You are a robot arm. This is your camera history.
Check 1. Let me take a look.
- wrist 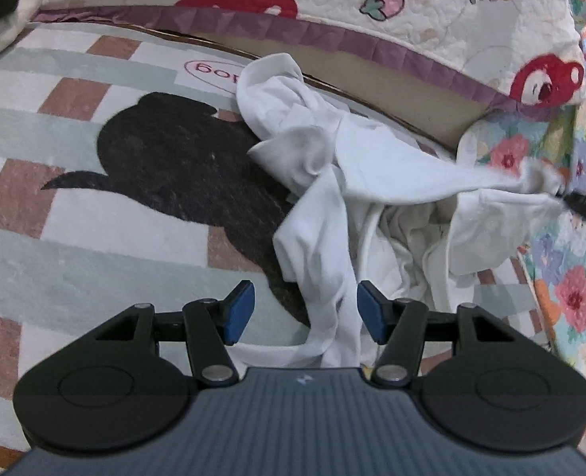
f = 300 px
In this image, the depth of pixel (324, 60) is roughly 45 cm.
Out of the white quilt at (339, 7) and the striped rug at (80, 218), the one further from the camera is the white quilt.
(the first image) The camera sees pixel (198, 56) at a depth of 36 cm.
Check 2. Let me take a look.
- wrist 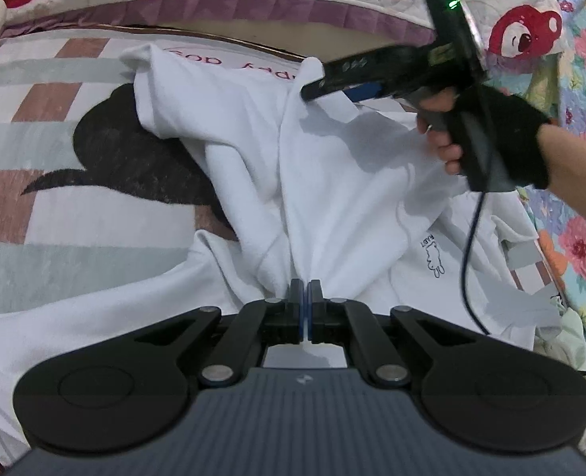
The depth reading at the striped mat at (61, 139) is 20 cm.
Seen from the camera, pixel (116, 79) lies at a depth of 26 cm.
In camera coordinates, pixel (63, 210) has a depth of 17 cm.
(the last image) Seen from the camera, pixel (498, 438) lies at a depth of 4 cm.
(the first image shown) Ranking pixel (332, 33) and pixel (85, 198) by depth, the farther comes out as pixel (332, 33).
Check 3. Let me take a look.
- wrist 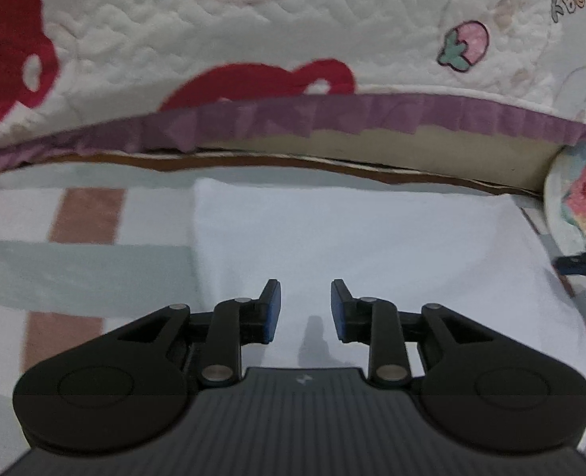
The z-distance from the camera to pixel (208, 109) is 26 cm.
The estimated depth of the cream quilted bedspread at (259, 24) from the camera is 21 cm.
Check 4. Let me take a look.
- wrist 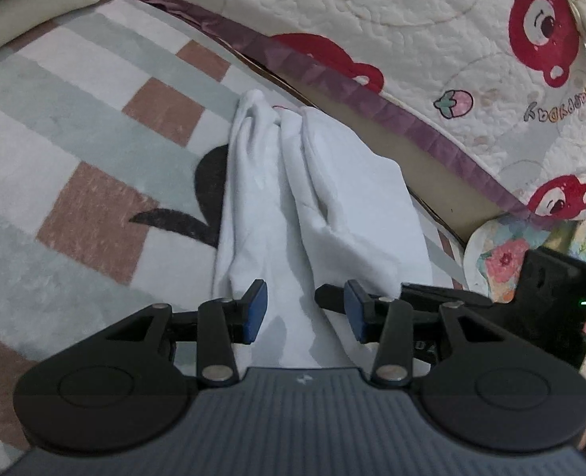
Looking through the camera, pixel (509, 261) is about 72 cm away.
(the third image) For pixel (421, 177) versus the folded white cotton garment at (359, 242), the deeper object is pixel (421, 177).
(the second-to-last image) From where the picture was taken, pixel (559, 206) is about 43 cm away.
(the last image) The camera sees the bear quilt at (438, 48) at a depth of 36 cm.
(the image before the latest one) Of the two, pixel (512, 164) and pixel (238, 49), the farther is pixel (512, 164).
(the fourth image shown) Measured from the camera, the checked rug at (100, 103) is 19 cm away.
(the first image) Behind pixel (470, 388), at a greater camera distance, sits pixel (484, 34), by 33 cm.
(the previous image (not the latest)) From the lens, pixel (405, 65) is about 26 cm away.
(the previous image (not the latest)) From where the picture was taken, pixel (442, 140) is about 34 cm away.
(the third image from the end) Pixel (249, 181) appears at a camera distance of 20 cm.
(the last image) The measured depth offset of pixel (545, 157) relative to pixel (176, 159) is 25 cm.
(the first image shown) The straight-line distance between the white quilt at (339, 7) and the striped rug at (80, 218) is 46 cm.
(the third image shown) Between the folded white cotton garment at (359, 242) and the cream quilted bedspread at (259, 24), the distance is 21 cm.
